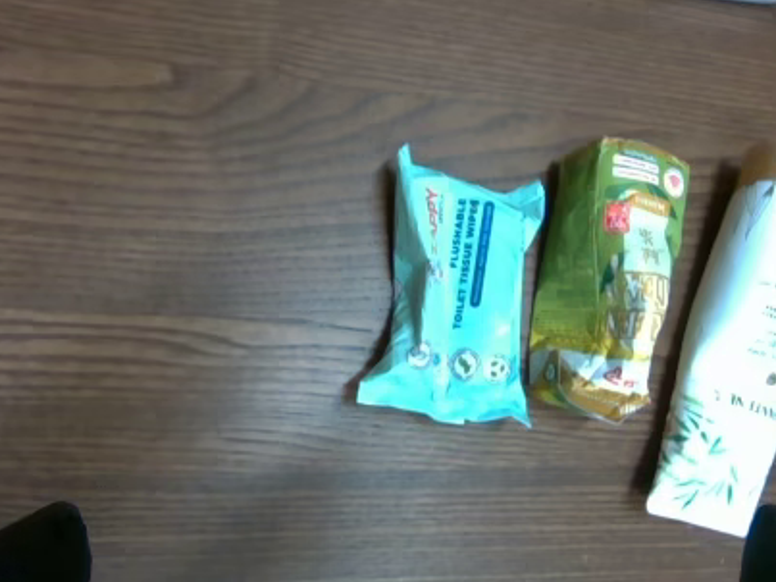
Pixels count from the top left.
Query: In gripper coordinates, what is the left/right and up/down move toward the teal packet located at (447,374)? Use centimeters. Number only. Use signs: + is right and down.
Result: [+2.0, +7.5]
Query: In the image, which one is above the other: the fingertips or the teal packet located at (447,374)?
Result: the teal packet located at (447,374)
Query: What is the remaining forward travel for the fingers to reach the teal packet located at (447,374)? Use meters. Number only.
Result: 0.173
